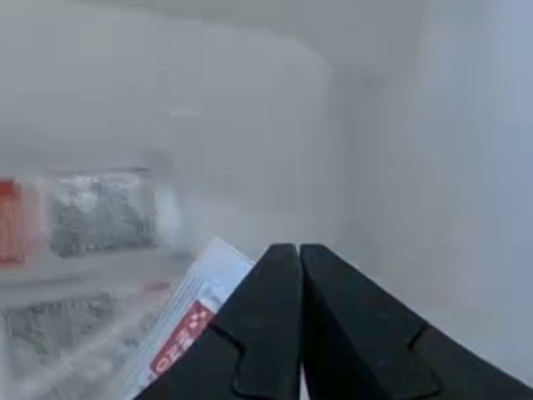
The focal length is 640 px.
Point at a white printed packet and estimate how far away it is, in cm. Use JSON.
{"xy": [12, 226], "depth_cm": 15.6}
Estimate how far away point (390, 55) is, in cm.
18.0
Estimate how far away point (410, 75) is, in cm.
17.2
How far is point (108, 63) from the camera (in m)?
0.180
